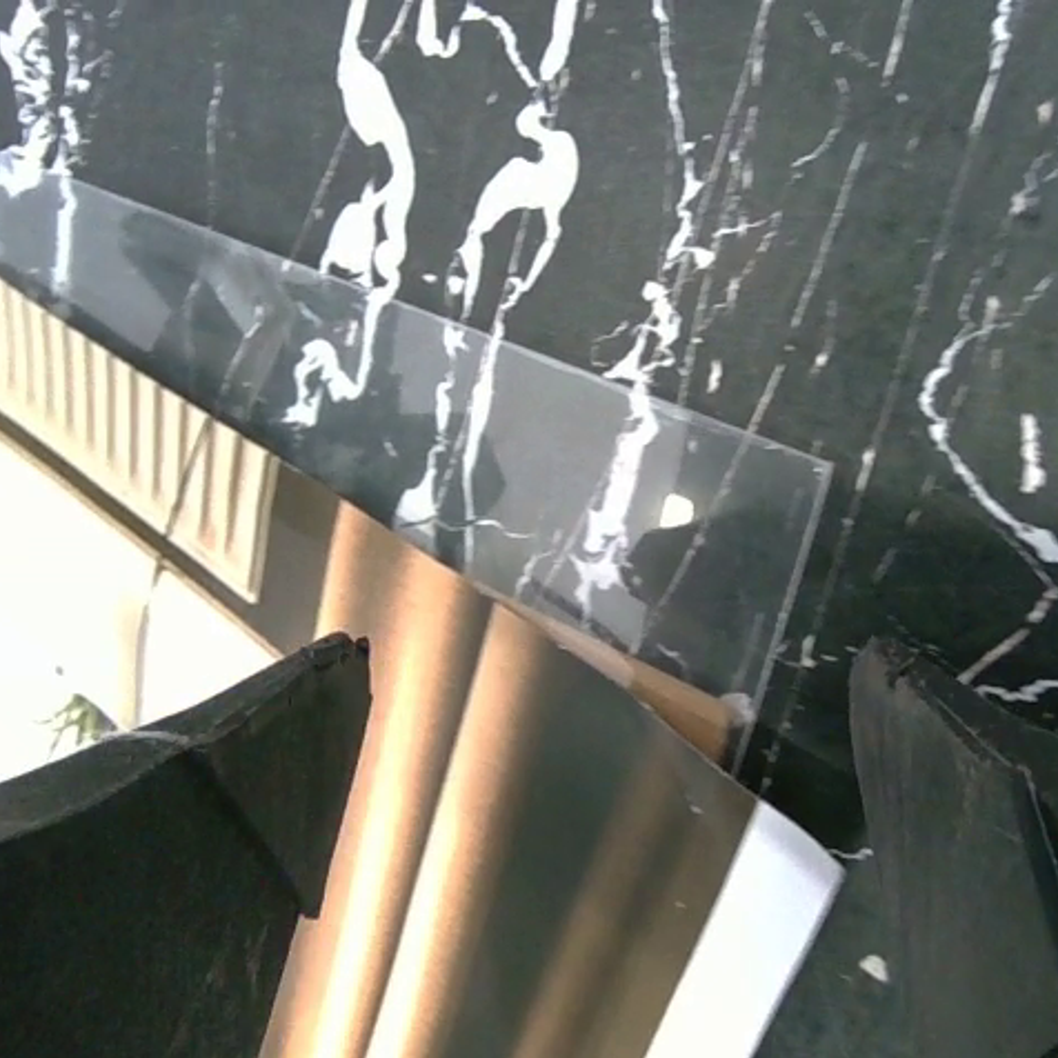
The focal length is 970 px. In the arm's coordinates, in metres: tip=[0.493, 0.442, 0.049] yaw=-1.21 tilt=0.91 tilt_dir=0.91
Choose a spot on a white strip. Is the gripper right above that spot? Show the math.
White strip: at (785, 876)
Spot straight below the gripper: (686, 627)
Error right in the image: about 0.021 m
Error up in the image: about -0.040 m
Image right, in the arm's axes = (cos(yaw), sin(yaw)) = (cos(-1.21), sin(-1.21)) = (0.353, -0.936)
Image up, in the arm's axes = (-sin(yaw), cos(yaw)) = (0.936, 0.353)
Move = error right * image right + error up * image up = 0.021 * (0.353, -0.936) + (-0.040) * (0.936, 0.353) = (-0.030, -0.034) m
New position = tip + move = (0.493, 0.442) + (-0.030, -0.034) = (0.463, 0.408) m
Distance to move = sqrt((-0.030)^2 + (-0.034)^2) = 0.045 m
Lined up (within 0.02 m)? 0.045 >= 0.02, so no
